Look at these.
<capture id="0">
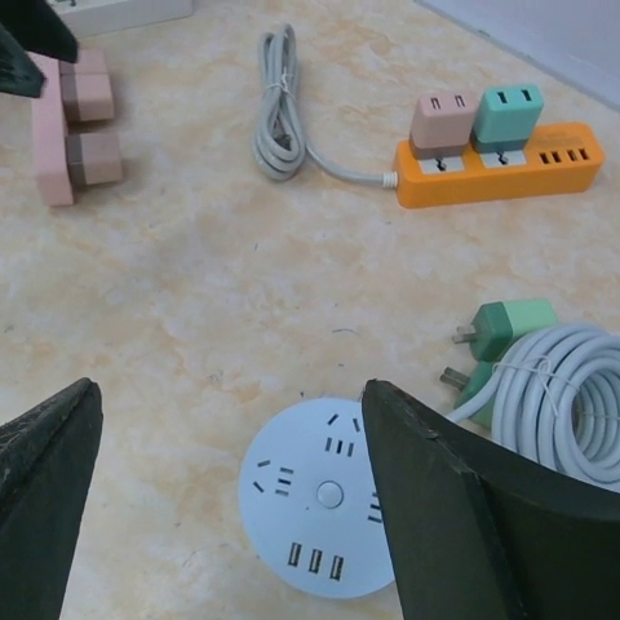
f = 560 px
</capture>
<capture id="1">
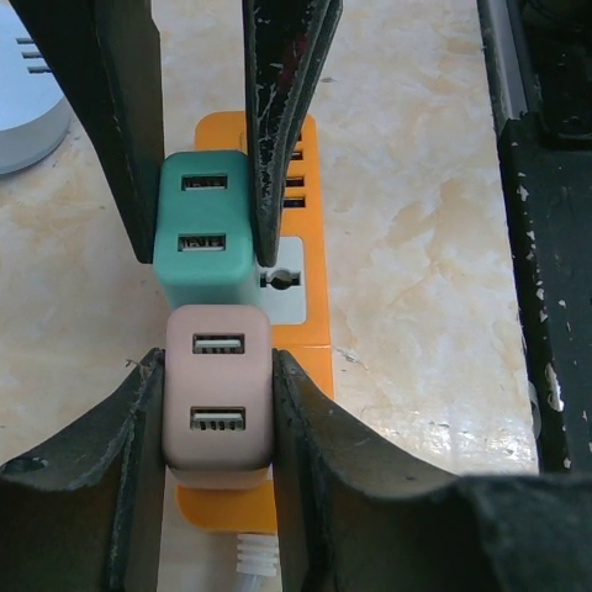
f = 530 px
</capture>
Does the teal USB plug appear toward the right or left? Left
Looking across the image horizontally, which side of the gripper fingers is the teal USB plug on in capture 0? Right
